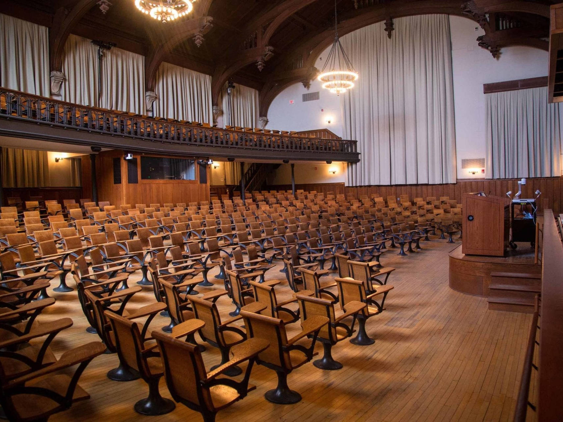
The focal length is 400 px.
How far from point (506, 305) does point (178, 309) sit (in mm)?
4235

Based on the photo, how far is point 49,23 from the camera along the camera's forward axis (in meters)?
13.8

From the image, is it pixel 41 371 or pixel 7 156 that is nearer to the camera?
pixel 41 371

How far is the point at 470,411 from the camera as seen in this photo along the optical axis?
9.34ft

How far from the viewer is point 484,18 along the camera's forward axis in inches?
564

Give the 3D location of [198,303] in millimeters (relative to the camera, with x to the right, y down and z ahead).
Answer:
(-719, 803, 3444)

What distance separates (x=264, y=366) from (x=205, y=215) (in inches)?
315

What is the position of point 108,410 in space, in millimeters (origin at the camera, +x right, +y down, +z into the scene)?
(-1247, 1442, 2879)

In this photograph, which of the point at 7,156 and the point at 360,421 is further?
the point at 7,156

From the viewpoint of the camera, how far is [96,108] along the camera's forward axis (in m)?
11.6

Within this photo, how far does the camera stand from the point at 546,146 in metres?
15.4

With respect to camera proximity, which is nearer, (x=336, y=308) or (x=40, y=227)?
(x=336, y=308)

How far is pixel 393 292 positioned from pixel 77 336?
4376mm

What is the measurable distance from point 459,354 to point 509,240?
4.27m

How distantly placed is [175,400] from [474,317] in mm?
3974

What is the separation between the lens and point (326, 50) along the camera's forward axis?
2078 cm

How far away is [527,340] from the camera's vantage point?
4172 mm

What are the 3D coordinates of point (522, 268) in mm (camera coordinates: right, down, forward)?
(3452, 831, 5592)

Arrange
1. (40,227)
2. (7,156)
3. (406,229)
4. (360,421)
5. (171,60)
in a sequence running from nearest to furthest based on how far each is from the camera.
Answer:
(360,421), (40,227), (406,229), (7,156), (171,60)

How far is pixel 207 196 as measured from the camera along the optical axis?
15769 mm

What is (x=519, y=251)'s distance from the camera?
6.58 metres

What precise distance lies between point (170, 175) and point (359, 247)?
928cm

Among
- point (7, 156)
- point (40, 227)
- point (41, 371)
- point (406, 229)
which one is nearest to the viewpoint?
point (41, 371)
